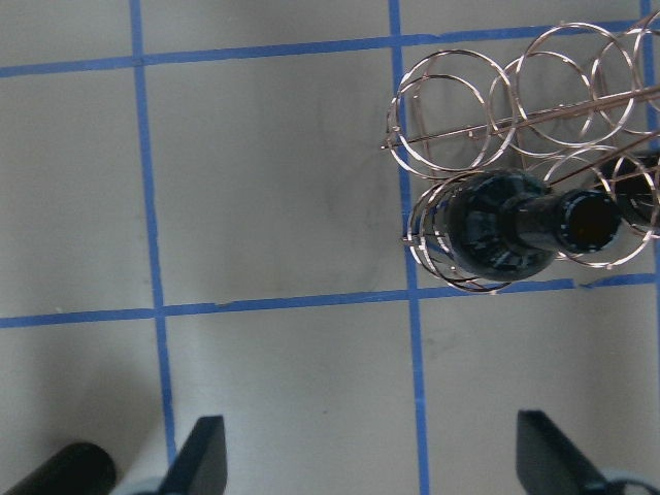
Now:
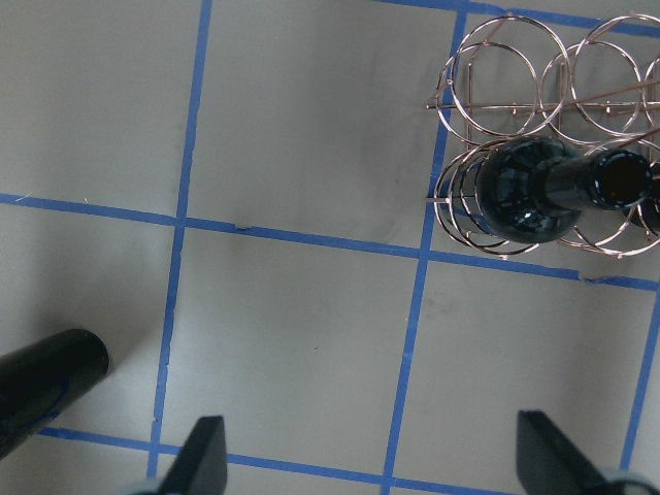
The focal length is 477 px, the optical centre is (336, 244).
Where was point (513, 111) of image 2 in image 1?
[469, 134]
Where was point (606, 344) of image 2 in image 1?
[617, 347]
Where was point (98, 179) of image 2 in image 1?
[68, 287]
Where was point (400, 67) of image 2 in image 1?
[349, 113]
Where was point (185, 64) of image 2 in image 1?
[133, 154]
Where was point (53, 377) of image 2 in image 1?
out of view
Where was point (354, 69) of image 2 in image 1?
[303, 124]
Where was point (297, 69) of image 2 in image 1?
[246, 136]
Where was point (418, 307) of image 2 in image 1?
[418, 349]
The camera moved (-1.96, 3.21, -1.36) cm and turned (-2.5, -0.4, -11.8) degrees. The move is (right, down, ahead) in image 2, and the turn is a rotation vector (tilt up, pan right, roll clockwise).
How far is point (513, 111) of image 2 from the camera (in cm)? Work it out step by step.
In image 1: (469, 134)
Lens distortion: small
Without the rotation = (469, 134) rotated by (2.5, 0.4, 11.8) degrees = (496, 142)
Parallax in y = 142 - 111 = 31 px
Pixels from centre = 142 - 244 = -102 px
Depth = (focal length · move down - pixels from centre · move ahead) / parallax = (477 · 3.21 - (-102) · (-1.36)) / 31 = (1531.17 - 138.72) / 31 = 1392.45 / 31 = 44.9 cm
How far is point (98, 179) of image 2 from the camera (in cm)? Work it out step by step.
In image 1: (68, 287)
Lens distortion: small
Without the rotation = (68, 287) rotated by (2.5, 0.4, 11.8) degrees = (71, 211)
Parallax in y = 211 - 179 = 32 px
Pixels from centre = 211 - 244 = -33 px
Depth = (focal length · move down - pixels from centre · move ahead) / parallax = (477 · 3.21 - (-33) · (-1.36)) / 32 = (1531.17 - 44.88) / 32 = 1486.29 / 32 = 46.4 cm
